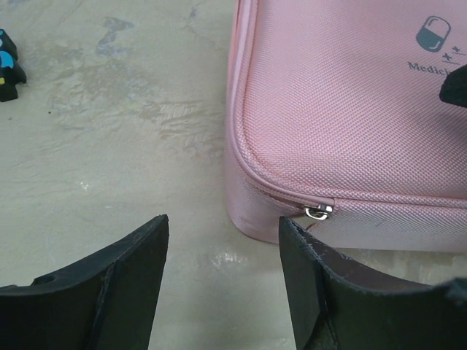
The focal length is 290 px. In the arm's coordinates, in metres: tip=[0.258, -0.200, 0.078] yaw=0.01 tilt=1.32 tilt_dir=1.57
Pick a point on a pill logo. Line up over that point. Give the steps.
Pill logo: pixel (433, 33)
Going straight down, the gripper lands at: (220, 252)
Error right in the image: about 0.131 m
Error up in the image: about 0.120 m
Image right, in the arm's axes = (cos(yaw), sin(yaw)) = (cos(0.01), sin(0.01)) = (1.000, 0.010)
Image up, in the arm's axes = (-sin(yaw), cos(yaw)) = (-0.010, 1.000)
Move = error right * image right + error up * image up = 0.131 * (1.000, 0.010) + 0.120 * (-0.010, 1.000) = (0.130, 0.121) m
Goal = tip + move = (0.258, -0.200) + (0.130, 0.121) = (0.388, -0.079) m
Distance to move = sqrt(0.130^2 + 0.121^2) = 0.178 m
Already lined up (within 0.02 m)? 0.178 >= 0.02, so no
